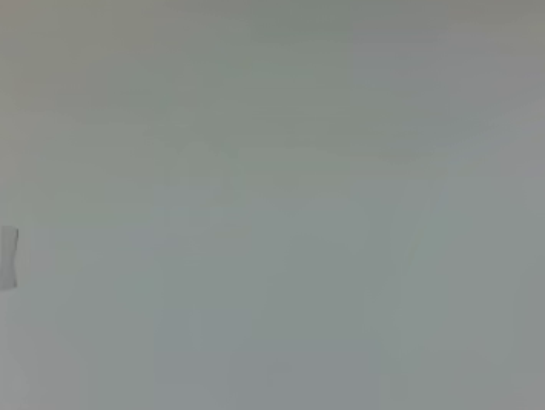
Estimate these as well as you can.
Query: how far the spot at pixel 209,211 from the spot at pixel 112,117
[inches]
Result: 4 inches
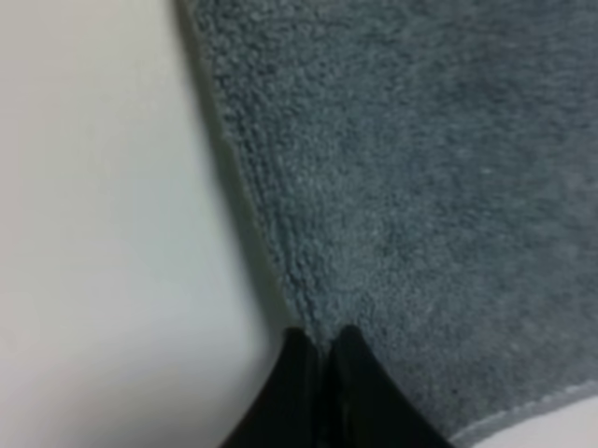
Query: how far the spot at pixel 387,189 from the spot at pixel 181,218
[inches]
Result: 2 inches
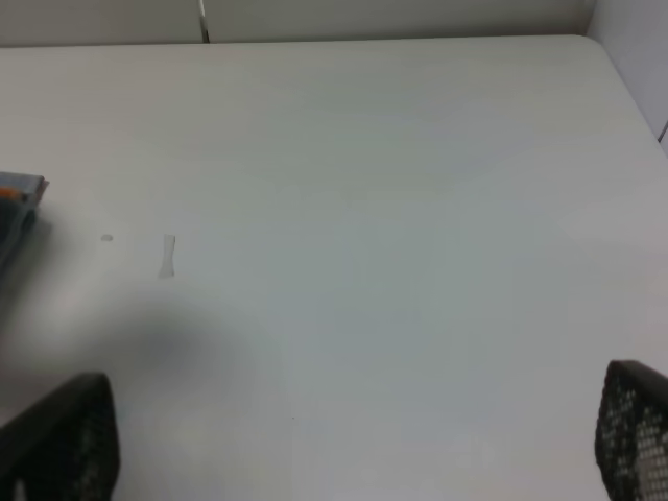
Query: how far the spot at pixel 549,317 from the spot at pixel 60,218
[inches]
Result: 14 inches
